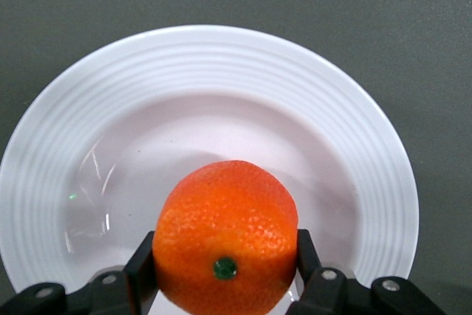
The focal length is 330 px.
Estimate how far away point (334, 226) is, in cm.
18.8
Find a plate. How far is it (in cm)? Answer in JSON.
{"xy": [166, 102], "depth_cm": 16.9}
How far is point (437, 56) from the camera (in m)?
0.181
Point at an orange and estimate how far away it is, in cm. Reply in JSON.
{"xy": [224, 245], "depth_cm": 12.1}
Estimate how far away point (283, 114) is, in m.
0.169
